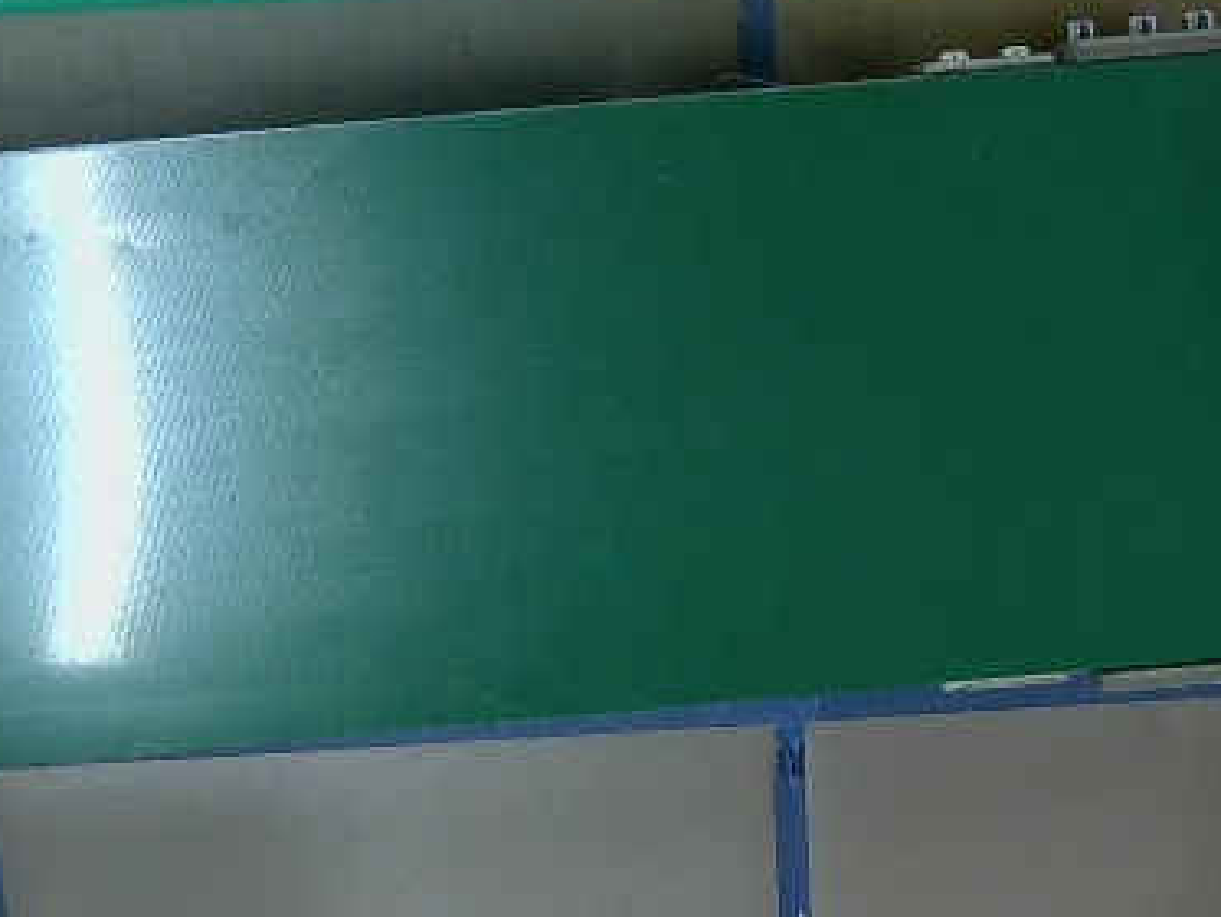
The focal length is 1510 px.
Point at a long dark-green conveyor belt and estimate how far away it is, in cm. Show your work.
Location: (306, 437)
Opposite edges: (536, 113), (589, 713)
Apparent size = sqrt((589 - 536)^2 + (713 - 113)^2) = 602 px
Physical size: about 14.9 cm
Distance from the camera = focal length * physical size / apparent size = 1510 * 14.9 / 602 = 37.4 cm
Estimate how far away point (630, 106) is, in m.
0.36
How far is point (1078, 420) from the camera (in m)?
0.38
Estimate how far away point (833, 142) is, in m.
0.36
